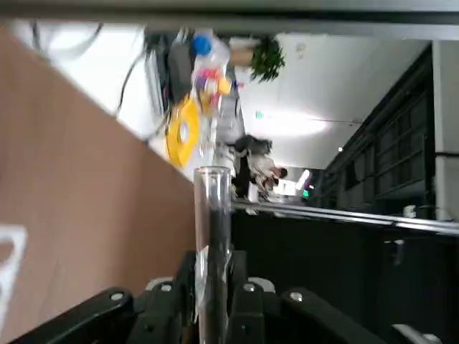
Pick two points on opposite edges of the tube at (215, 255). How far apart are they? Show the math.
Physical span ≈ 1.7 cm
Edge pixels: (196, 255), (230, 255)
Span in the image = 230 - 196 = 34 px
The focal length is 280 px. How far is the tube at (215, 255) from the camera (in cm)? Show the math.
Depth = focal length * physical span / span in the image = 280 * 1.7 / 34 = 14.0 cm
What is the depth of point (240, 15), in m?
0.19
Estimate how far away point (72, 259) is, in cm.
42.9
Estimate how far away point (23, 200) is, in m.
0.33
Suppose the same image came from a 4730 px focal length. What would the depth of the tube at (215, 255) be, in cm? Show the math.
Depth = focal length * physical span / span in the image = 4730 * 1.7 / 34 = 236.5 cm
